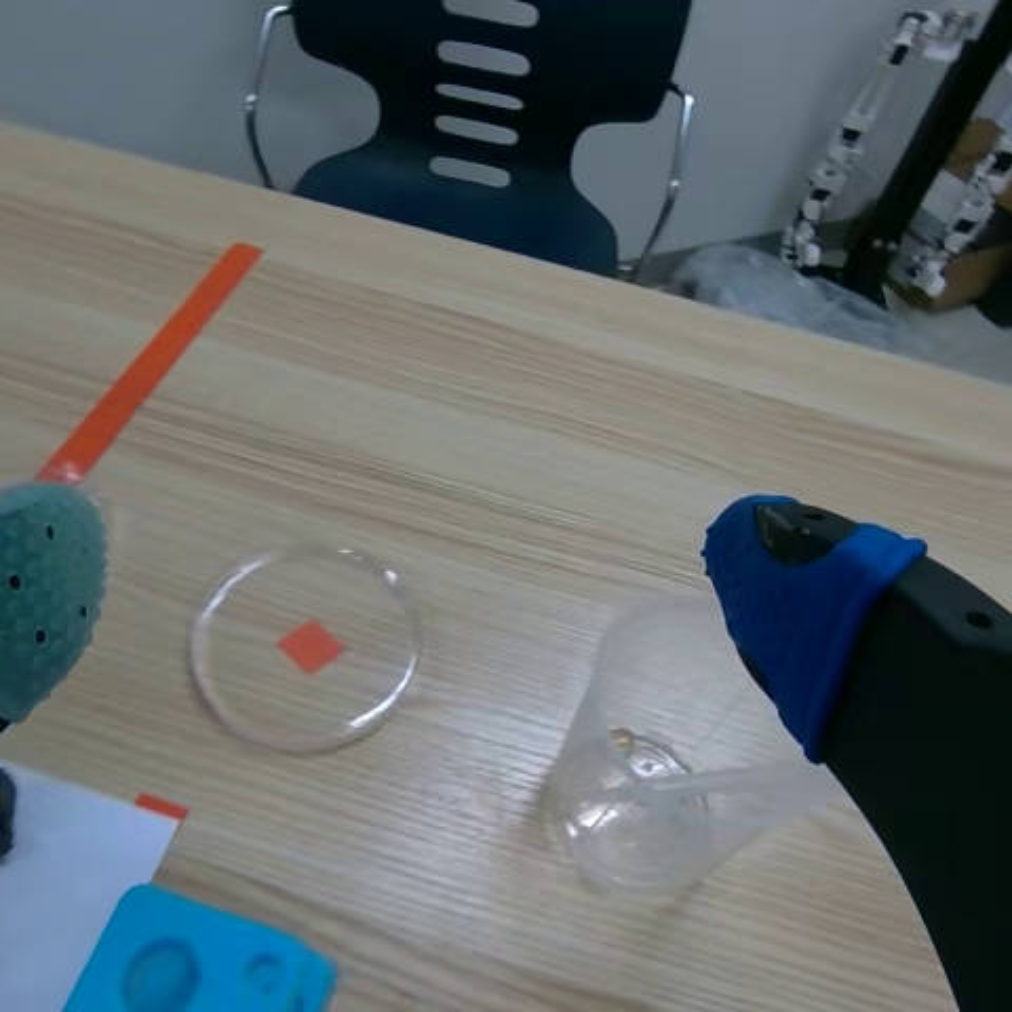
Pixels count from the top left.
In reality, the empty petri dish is 9.2 centimeters wide.
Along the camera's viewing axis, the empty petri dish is 34.0 centimeters out.
